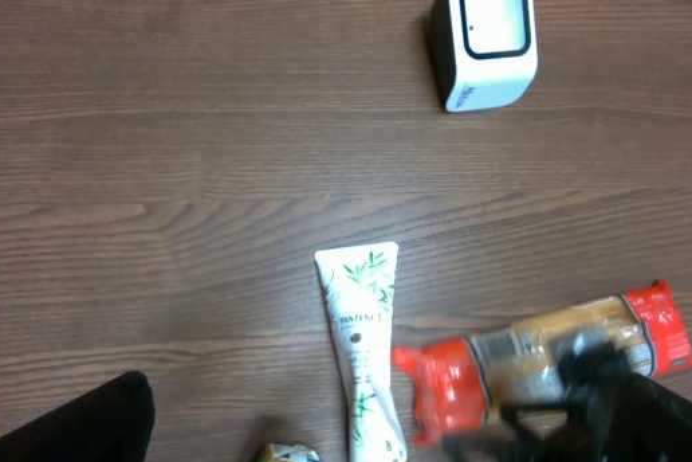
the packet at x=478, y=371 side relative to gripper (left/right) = right
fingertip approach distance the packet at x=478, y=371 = 23.9 cm
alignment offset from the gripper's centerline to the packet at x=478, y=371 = 9.5 cm to the right; 21.2 cm down
